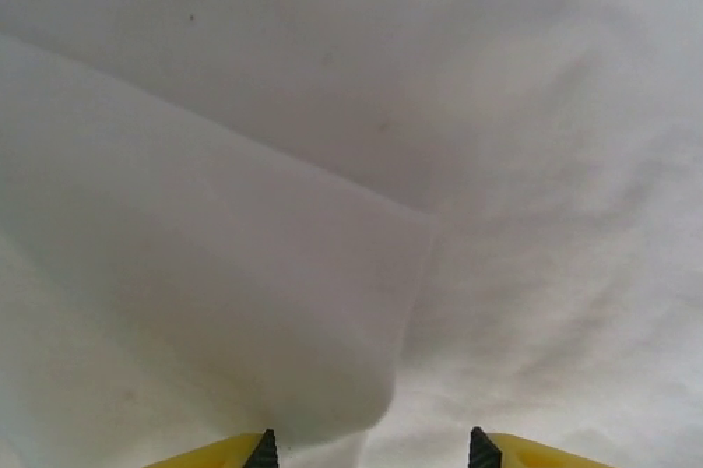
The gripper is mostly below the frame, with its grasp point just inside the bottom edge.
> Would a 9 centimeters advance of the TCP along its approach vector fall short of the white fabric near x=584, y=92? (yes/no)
No
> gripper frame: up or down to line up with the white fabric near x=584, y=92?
Up
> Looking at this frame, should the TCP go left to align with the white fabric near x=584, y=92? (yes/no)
No
